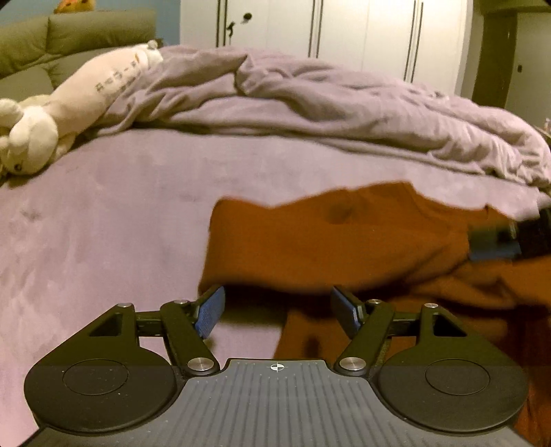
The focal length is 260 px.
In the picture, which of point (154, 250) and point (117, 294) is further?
point (154, 250)

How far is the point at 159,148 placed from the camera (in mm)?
463

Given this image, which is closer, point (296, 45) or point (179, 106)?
point (179, 106)

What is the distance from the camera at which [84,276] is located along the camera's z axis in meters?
0.202

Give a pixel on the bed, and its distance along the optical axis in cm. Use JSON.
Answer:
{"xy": [103, 213], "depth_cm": 28.6}

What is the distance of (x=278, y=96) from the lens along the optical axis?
21.54 inches

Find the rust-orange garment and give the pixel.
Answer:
(327, 248)

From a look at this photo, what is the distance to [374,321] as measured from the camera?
0.268 ft

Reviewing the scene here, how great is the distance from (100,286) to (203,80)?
0.566 m

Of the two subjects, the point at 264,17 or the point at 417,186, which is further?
the point at 264,17

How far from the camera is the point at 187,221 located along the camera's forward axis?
286 millimetres

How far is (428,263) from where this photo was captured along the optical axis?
0.195 m

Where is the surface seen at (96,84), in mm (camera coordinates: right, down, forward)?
(-449, -358, 456)

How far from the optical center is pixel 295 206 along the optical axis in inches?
12.28

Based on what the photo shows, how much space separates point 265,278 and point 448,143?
0.566 metres

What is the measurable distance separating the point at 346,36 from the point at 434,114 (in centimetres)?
168.6

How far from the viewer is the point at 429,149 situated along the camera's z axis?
1.622 feet

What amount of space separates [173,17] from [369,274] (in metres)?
2.594

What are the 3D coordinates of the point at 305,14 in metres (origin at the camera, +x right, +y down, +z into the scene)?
(0.257, -1.724, 1.550)
